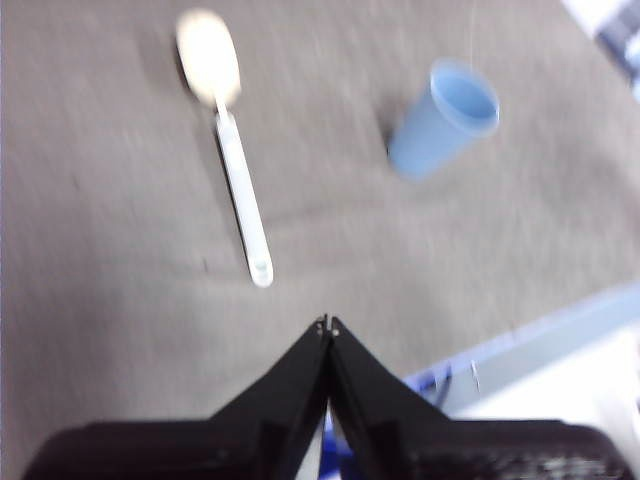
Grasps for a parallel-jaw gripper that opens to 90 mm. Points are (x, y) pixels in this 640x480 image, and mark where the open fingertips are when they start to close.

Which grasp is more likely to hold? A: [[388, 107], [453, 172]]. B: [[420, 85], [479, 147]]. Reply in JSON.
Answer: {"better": "B", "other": "slips"}

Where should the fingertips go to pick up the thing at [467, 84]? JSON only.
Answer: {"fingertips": [[414, 88], [479, 146]]}

